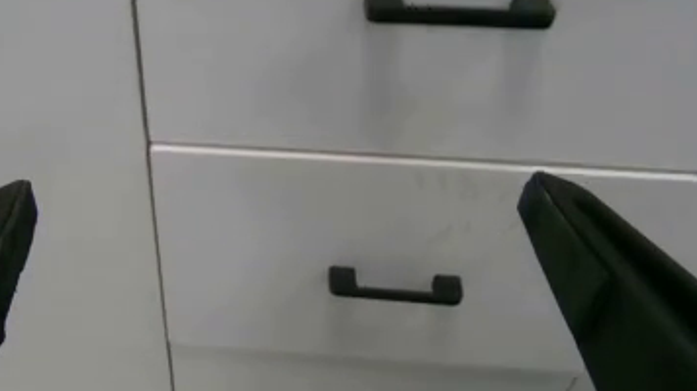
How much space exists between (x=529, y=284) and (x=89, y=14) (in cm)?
37.7

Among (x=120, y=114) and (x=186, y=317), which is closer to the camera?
(x=120, y=114)

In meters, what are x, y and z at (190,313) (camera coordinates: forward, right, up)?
(0.530, -0.136, -0.102)

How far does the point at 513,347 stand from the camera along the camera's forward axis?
57.2cm

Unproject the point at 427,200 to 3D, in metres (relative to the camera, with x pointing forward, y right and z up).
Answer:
(0.467, 0.053, -0.004)

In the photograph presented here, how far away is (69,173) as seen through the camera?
0.433 meters

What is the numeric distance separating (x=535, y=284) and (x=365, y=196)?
16.2 centimetres

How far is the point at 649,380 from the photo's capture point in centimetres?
10.0

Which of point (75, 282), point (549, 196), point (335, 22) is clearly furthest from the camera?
point (75, 282)

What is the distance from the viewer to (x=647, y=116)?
1.433 ft

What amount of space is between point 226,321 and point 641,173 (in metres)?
0.330

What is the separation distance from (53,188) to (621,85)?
15.04 inches

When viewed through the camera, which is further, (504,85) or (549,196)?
(504,85)

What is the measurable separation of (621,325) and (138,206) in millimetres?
402

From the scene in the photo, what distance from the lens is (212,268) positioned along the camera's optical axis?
19.63 inches

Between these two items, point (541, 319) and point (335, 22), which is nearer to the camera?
point (335, 22)

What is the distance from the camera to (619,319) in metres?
0.107

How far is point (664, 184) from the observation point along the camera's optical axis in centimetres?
46.8

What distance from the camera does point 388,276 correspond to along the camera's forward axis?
51.2cm

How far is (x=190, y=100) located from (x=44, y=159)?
0.390 feet

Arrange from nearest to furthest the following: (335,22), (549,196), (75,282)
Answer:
1. (549,196)
2. (335,22)
3. (75,282)

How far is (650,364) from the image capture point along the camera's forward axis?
9.9 cm

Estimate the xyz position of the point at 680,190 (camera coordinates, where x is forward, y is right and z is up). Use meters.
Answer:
(0.471, 0.218, 0.002)
